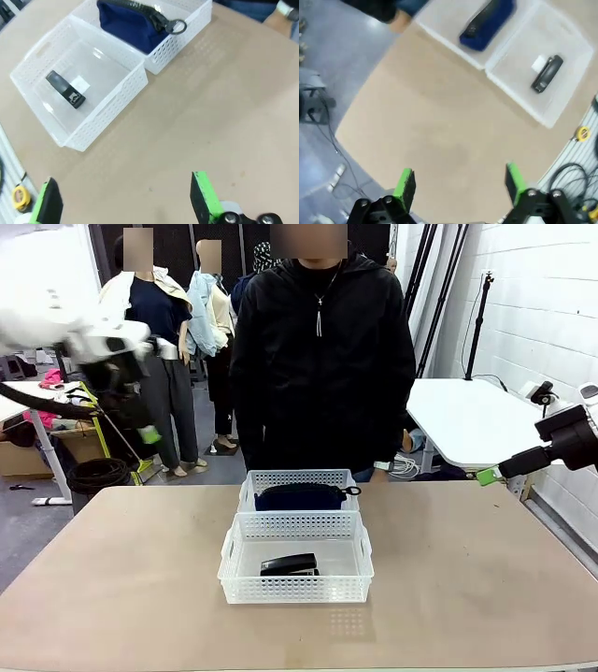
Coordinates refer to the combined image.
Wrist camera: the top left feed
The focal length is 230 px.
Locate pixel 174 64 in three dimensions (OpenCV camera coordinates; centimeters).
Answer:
(5.2, -10.0, 47.9)

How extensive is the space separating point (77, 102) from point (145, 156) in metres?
0.19

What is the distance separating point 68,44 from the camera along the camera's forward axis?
1.865 feet

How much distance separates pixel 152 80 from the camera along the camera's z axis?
477 mm

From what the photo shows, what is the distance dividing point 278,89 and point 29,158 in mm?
545

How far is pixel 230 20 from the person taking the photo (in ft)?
1.62

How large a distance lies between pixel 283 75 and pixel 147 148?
0.973ft

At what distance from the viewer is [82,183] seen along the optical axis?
421 millimetres

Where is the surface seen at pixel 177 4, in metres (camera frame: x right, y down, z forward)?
(0.069, -0.268, 0.541)

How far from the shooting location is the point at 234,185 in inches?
13.80

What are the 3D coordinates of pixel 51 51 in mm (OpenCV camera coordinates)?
(-248, -159, 548)

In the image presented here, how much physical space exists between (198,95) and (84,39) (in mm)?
322

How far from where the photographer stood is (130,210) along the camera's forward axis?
0.38 meters

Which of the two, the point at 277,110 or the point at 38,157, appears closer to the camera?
the point at 277,110

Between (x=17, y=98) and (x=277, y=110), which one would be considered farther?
(x=17, y=98)

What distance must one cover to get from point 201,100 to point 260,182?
0.18 m

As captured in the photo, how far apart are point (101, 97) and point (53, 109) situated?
124 millimetres

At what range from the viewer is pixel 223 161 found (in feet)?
1.22

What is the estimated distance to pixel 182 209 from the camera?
35.4 centimetres

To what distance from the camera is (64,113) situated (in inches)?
19.62

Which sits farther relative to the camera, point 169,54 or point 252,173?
point 169,54
